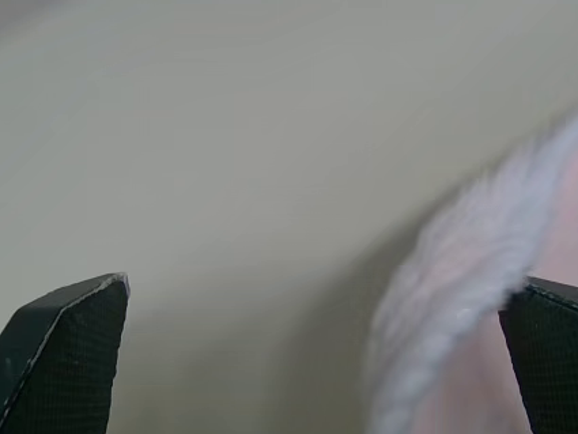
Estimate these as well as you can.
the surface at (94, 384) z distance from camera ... 3.3 inches.
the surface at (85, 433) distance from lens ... 3.0 inches.
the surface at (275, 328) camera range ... 5.4 inches.
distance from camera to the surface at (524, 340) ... 3.6 inches.
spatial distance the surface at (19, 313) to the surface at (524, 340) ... 3.2 inches.
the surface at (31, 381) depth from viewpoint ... 2.4 inches.
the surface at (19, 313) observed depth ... 2.8 inches.
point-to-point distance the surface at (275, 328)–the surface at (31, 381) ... 3.2 inches.
